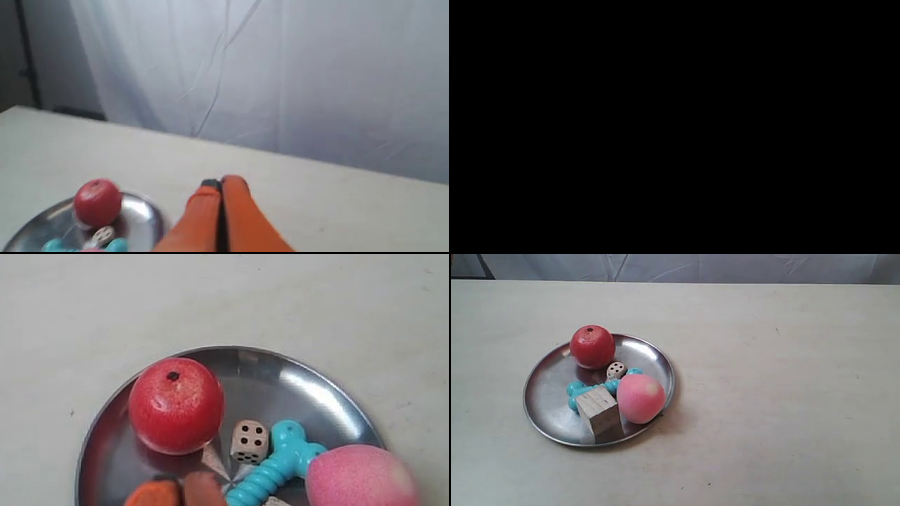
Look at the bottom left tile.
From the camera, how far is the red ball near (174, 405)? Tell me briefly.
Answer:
Along the camera's viewing axis, the red ball near (174, 405) is 426 millimetres out.
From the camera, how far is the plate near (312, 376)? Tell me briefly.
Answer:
Along the camera's viewing axis, the plate near (312, 376) is 502 millimetres out.
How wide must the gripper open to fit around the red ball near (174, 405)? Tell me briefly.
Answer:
The red ball near (174, 405) is approximately 79 millimetres in width.
